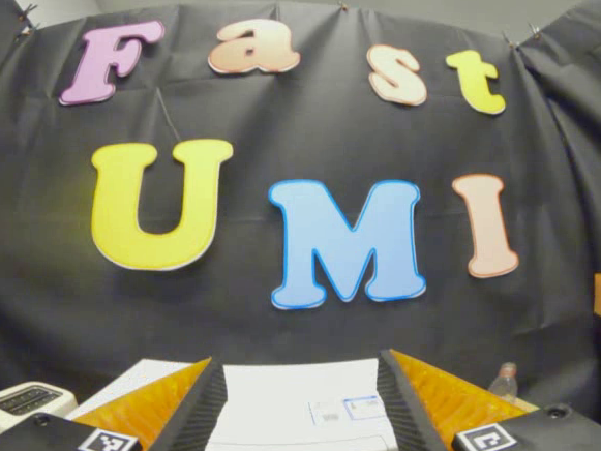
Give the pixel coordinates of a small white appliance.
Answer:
(23,401)

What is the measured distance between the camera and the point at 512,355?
681 millimetres

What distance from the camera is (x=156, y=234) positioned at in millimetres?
655

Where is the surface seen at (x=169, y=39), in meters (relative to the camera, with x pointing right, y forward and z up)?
(-0.398, 0.797, 0.635)

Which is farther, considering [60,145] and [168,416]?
[60,145]

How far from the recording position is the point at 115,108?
0.717 metres

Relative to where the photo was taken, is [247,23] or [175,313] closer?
[175,313]

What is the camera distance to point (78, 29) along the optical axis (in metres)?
0.756

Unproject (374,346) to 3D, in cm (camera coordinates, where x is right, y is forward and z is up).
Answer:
(16.3, 67.0, -30.1)

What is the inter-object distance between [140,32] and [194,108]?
1.426ft

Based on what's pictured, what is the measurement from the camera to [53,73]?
70.1cm

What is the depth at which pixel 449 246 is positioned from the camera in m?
0.741

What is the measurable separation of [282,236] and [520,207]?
683mm

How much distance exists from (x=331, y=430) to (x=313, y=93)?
2.704 ft

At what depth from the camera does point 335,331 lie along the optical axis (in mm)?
668

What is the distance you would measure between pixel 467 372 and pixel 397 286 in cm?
33.0

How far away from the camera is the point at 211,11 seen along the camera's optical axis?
0.848m

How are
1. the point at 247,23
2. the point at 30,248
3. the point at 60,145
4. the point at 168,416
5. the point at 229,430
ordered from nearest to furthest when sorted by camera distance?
1. the point at 168,416
2. the point at 229,430
3. the point at 30,248
4. the point at 60,145
5. the point at 247,23
